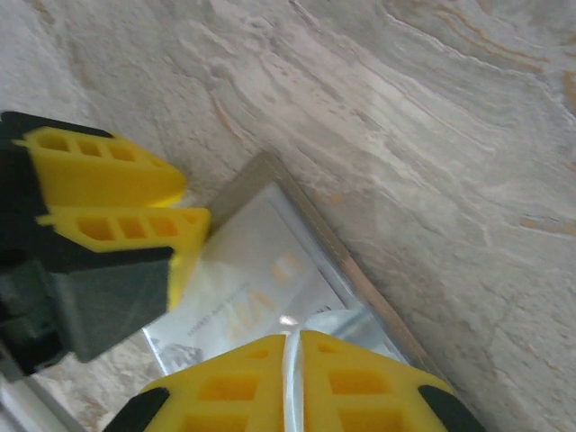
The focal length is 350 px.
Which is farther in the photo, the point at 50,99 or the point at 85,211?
the point at 50,99

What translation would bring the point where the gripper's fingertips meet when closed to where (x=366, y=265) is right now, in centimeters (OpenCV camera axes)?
(2.9, -1.6, 4.3)

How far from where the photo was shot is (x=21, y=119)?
0.128 metres

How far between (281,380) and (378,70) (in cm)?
11.8

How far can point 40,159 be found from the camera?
12.0 cm

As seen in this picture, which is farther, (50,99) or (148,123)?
(50,99)

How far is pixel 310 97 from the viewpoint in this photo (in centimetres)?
14.6

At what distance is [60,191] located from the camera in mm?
131

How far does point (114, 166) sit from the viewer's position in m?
0.138

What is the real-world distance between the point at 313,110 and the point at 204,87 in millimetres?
56

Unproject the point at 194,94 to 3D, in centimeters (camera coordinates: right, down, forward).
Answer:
(-4.5, -5.8, 16.6)

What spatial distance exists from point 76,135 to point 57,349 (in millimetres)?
81

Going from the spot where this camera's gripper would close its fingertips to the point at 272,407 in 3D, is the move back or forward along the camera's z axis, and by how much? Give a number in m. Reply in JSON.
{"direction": "back", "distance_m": 0.035}

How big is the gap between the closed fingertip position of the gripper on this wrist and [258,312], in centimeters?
6.0

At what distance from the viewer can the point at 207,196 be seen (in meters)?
0.163

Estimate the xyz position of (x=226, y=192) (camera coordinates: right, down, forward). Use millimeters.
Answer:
(-28, -11, 159)

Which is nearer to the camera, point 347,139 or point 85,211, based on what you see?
point 85,211

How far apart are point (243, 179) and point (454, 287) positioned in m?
0.095

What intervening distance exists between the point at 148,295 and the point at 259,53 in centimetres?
11.1

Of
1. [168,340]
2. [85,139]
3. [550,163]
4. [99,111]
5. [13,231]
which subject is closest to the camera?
[13,231]

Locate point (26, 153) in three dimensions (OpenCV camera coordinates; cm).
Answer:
(-8.7, -2.1, 11.6)

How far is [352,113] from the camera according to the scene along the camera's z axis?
0.140m

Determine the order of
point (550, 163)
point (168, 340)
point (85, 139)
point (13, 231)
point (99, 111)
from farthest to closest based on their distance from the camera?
point (99, 111) → point (168, 340) → point (85, 139) → point (550, 163) → point (13, 231)

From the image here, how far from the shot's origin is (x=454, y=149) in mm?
126

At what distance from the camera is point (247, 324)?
0.502 feet

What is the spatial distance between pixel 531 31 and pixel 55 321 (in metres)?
0.185

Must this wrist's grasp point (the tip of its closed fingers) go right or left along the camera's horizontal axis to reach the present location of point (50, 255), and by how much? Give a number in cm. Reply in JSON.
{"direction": "left", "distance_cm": 6.6}
